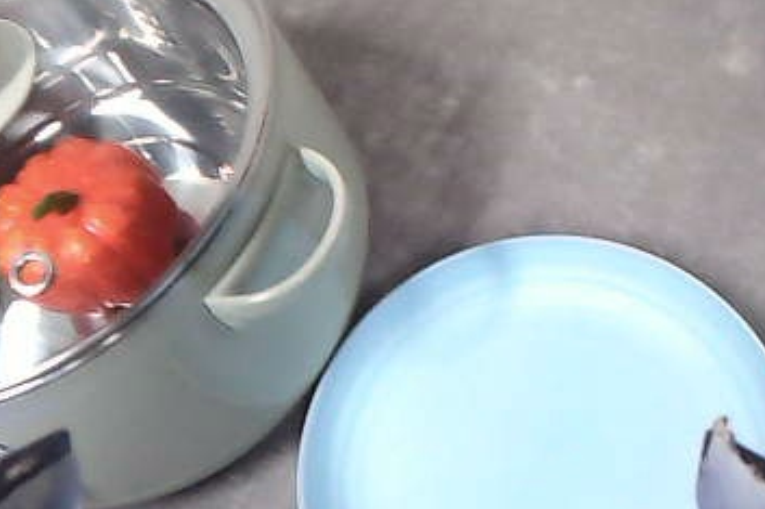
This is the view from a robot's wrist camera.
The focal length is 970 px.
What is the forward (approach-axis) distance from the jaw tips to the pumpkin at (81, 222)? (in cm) Roughly 27.2 cm.
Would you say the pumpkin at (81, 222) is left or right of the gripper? It's left for the pumpkin at (81, 222).
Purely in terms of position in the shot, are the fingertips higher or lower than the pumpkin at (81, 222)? In the shot, the fingertips appear lower than the pumpkin at (81, 222).
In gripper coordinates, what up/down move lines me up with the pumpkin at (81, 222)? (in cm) It's 5.7 cm down in the gripper's frame.
